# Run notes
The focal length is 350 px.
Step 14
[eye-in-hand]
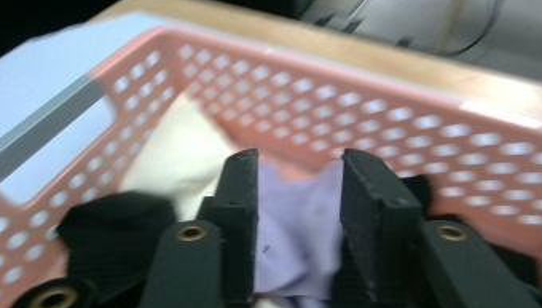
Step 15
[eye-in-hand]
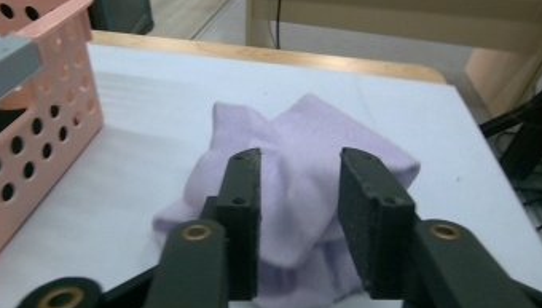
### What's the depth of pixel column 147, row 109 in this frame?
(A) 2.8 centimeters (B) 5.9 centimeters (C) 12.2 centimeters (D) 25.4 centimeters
(D)

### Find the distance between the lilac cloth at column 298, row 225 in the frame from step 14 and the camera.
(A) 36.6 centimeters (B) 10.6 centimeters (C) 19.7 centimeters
(C)

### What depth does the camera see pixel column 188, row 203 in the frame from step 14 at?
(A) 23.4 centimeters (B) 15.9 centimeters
(A)

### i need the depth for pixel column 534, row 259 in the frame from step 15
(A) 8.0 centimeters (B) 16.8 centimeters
(B)

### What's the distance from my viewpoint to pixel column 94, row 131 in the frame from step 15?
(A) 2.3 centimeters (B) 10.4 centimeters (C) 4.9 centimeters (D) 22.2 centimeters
(D)

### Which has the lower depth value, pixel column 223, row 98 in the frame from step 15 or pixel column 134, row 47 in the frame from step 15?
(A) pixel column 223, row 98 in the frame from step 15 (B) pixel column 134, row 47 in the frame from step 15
(A)

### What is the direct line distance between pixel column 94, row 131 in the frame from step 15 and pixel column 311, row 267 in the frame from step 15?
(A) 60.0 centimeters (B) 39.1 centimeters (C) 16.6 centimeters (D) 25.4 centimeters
(C)

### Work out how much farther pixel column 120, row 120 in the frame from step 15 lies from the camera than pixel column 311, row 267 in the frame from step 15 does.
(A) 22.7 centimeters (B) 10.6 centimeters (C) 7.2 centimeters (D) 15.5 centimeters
(B)

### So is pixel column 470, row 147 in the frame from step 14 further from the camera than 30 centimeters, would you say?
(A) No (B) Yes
(A)

